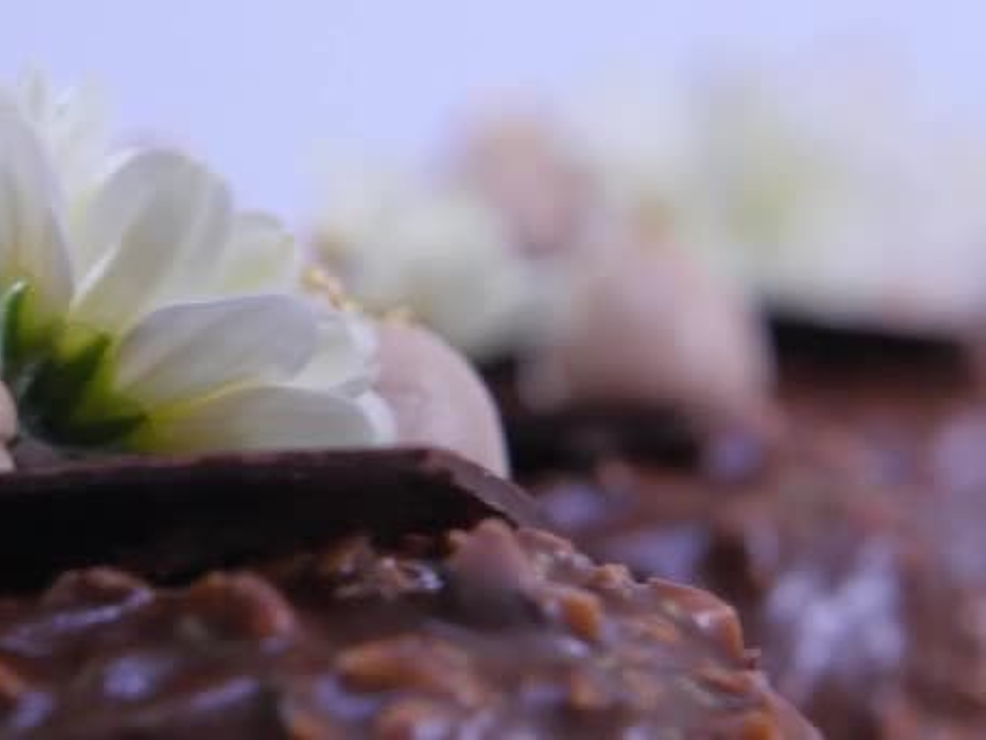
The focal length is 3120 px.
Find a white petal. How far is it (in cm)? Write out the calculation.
Position in the image: (262, 423)
Endpoints: (132, 440), (370, 418)
Span in pixels = √((370 − 132)² + (440 − 418)²) = 239 px
Physical span ≈ 1.3 cm
Distance from the camera = focal length × physical span ÷ span in pixels = 3120 × 1.3 ÷ 239 = 17.0 cm
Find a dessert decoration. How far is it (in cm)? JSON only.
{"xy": [148, 295], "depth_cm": 16.7}
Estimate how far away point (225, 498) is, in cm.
15.3
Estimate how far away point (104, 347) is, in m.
0.17
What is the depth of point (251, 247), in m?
0.17
